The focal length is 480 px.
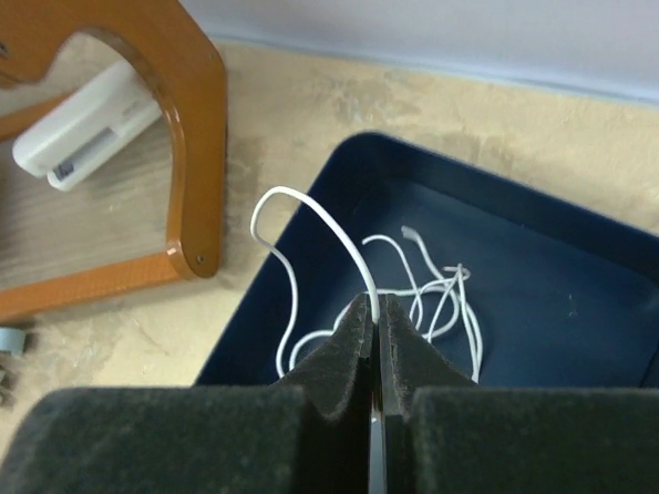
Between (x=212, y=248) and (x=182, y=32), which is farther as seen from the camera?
(x=182, y=32)

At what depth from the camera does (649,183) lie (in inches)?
9.76

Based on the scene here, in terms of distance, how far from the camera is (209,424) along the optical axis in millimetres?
34

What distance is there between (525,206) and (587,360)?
8.4cm

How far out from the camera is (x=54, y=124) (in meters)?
0.346

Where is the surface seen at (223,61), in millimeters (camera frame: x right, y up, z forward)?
(-84, 148, 395)

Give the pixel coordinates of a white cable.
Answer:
(329, 218)

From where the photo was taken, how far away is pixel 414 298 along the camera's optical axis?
0.273 meters

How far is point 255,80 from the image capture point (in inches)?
14.84

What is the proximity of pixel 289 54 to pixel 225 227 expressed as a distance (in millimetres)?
143

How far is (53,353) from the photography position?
35.8 centimetres

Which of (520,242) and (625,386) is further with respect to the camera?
(520,242)

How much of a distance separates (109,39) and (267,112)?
117 millimetres

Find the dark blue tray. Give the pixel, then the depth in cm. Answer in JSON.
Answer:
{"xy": [611, 257], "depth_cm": 23.3}

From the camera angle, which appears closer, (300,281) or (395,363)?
(395,363)

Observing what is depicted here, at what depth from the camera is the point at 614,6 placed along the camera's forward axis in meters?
0.227

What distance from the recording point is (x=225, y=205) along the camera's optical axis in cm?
34.7

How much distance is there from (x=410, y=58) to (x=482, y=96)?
0.062 meters

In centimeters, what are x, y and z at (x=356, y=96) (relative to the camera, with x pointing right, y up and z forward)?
(1.9, 10.5, 33.8)
